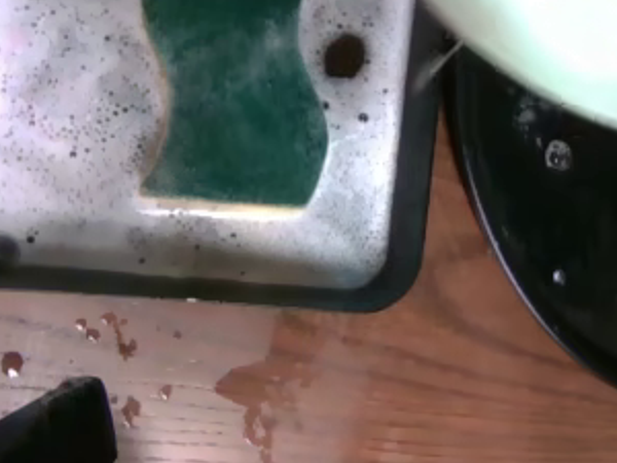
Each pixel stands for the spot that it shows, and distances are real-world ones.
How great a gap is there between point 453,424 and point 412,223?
110 mm

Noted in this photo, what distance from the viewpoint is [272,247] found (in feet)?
0.97

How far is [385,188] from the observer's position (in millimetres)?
306

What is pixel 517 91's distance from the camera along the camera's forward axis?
323 millimetres

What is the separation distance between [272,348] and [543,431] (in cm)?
15.4

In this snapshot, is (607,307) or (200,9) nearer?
(200,9)

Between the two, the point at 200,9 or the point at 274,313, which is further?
the point at 274,313

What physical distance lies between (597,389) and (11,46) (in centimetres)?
32.7

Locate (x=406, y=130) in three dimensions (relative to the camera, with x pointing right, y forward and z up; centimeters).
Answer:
(4.6, 30.4, 4.7)

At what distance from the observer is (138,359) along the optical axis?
302 millimetres

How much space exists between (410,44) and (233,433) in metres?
0.19

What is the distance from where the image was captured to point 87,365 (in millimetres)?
298

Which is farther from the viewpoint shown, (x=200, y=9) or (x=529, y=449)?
(x=529, y=449)

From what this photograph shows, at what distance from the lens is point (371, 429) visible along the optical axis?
0.33 m

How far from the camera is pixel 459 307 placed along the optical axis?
33.3 cm

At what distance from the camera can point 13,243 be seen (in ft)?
0.91

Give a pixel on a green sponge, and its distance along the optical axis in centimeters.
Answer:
(229,62), 28.0 centimeters

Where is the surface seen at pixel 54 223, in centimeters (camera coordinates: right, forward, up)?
(-9.8, 27.9, 0.4)
